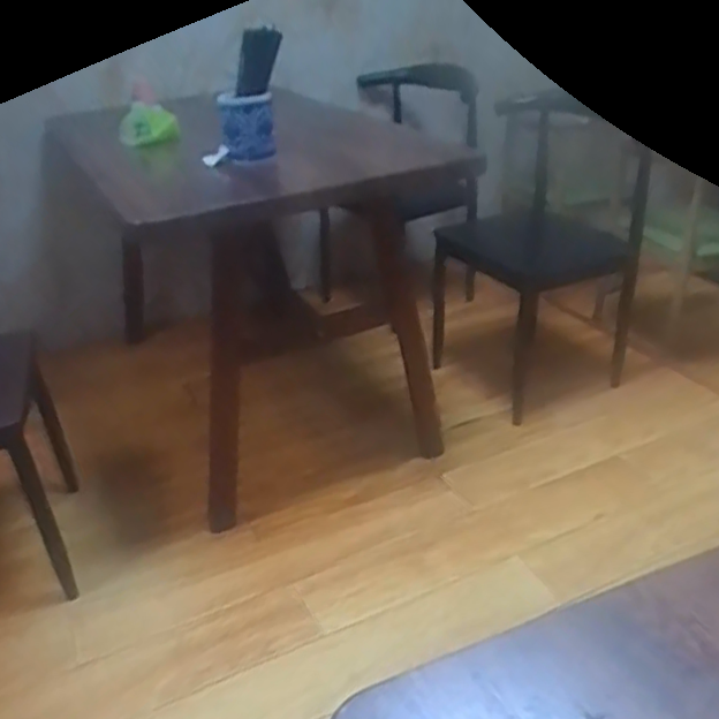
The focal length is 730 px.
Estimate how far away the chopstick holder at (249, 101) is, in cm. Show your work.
Endpoints: (252, 27), (244, 160)
Real size ≈ 26.3 cm
Size in the image = sqrt((252 - 244)^2 + (160 - 27)^2) = 133 px
Distance = focal length * real size / size in the image = 730 * 26.3 / 133 = 144.4 cm
